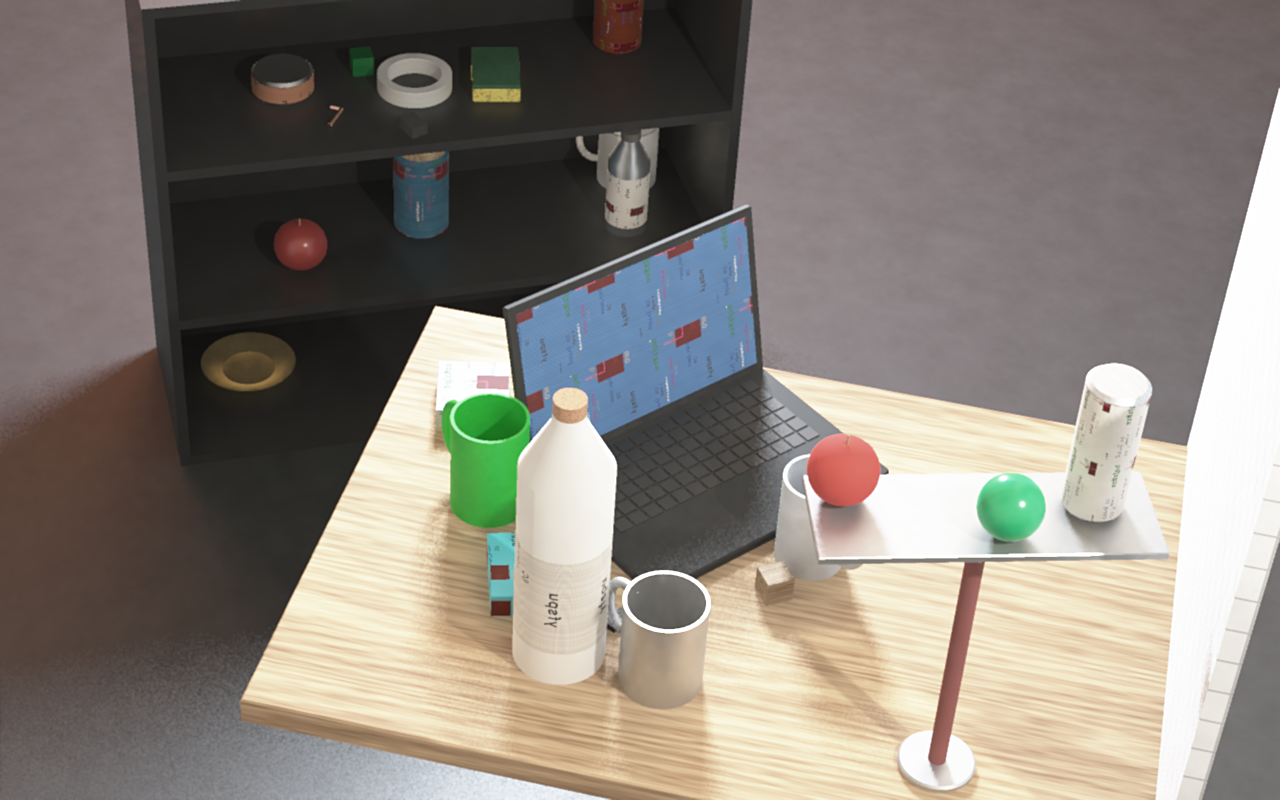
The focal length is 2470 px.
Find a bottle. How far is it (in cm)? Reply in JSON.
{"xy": [563, 546], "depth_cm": 219.2}
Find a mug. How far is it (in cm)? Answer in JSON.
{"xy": [661, 637], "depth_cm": 222.8}
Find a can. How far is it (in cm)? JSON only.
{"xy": [1105, 442], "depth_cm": 199.4}
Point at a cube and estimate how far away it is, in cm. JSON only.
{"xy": [774, 583], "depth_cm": 238.5}
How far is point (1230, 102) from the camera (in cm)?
448.4
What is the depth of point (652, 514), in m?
2.474
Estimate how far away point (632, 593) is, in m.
2.276
